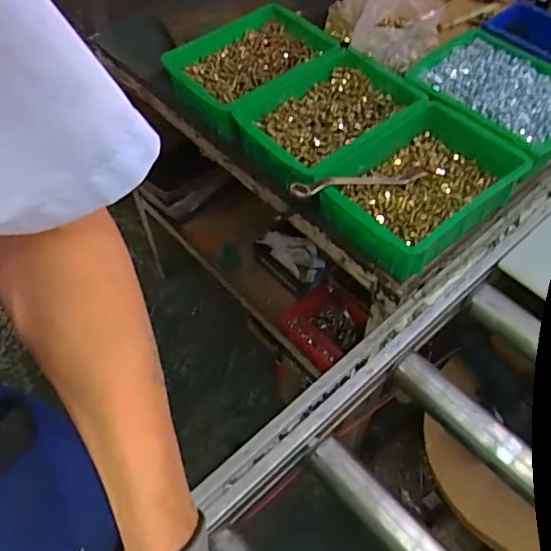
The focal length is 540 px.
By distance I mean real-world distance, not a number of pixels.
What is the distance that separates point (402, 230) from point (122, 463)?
0.49 metres

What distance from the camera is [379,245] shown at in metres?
0.66

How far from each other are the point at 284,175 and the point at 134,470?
0.51 m

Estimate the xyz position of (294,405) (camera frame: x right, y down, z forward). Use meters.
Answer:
(0.021, 0.149, 0.617)

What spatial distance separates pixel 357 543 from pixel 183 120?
96.9 cm

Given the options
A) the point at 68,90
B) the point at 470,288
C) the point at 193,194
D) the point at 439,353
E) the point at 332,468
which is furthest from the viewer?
the point at 193,194

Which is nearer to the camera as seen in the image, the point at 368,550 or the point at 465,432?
the point at 465,432

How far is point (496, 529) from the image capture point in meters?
0.73

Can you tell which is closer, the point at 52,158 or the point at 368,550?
the point at 52,158

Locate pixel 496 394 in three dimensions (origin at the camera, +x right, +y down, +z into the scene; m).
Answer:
(0.350, 0.189, 0.853)

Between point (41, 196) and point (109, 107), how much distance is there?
0.170ft

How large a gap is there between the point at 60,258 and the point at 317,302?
79.9cm

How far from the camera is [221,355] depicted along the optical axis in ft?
4.86

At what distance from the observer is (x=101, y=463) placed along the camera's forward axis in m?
0.33

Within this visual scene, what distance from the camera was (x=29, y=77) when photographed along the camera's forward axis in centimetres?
19.8

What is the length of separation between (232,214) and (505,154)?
62.7cm

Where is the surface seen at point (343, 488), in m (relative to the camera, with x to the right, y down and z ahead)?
(0.075, 0.234, 0.590)

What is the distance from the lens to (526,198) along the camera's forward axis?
779 millimetres

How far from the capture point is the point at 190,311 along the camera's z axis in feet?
5.07

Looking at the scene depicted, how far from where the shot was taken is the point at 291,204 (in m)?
0.76

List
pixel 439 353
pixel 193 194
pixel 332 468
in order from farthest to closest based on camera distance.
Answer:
1. pixel 193 194
2. pixel 439 353
3. pixel 332 468

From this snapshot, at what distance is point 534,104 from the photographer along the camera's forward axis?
2.572ft

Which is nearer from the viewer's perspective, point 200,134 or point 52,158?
point 52,158
